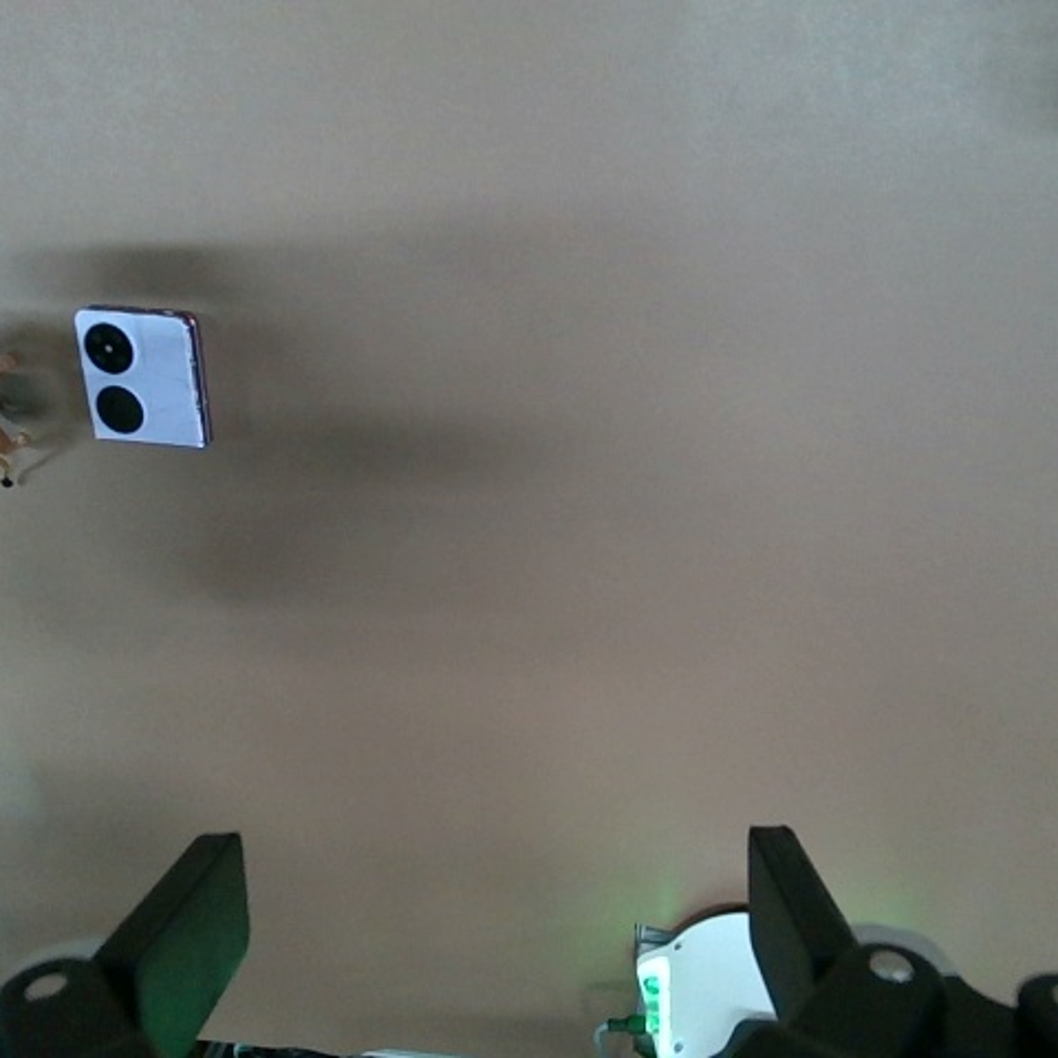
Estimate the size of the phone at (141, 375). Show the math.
Real size ≈ 8.5 cm
Edges: (133, 310), (150, 443)
Size in pixels = √((150 - 133)² + (443 - 310)²) = 134 px
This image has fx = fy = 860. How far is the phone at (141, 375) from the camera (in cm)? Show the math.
Depth = focal length · real size / size in pixels = 860 · 8.5 / 134 = 54.6 cm
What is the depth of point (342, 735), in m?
0.661
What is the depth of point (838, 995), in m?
0.100
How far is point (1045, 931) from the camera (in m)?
0.657
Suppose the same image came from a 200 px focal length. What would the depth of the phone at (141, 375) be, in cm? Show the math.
Depth = focal length · real size / size in pixels = 200 · 8.5 / 134 = 12.7 cm
